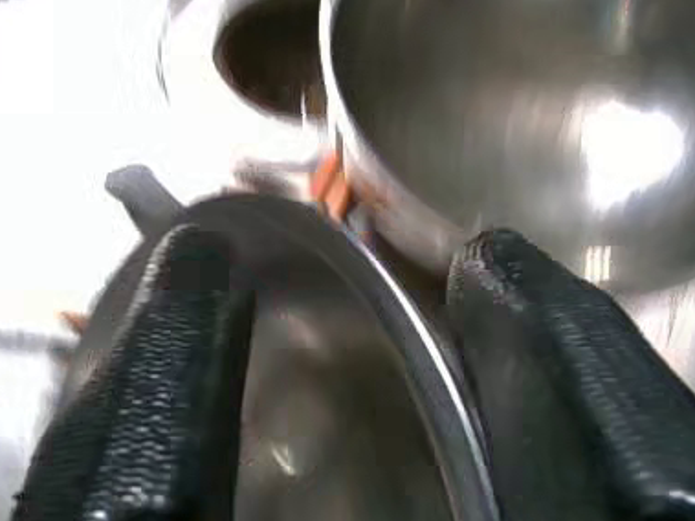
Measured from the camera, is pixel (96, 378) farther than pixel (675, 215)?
No
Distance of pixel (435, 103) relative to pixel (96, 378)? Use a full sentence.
The vector from pixel (96, 378) to pixel (435, 103) has a length of 19.8 cm.
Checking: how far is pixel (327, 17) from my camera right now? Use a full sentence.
Pixel (327, 17) is at a depth of 21.8 cm.
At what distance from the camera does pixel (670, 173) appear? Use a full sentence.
From where the picture was taken, pixel (670, 173) is about 23.8 cm away.
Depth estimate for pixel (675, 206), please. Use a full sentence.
From the viewpoint of this photo, pixel (675, 206) is 23.3 cm away.
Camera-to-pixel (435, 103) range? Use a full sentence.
Pixel (435, 103) is at a depth of 24.7 cm.
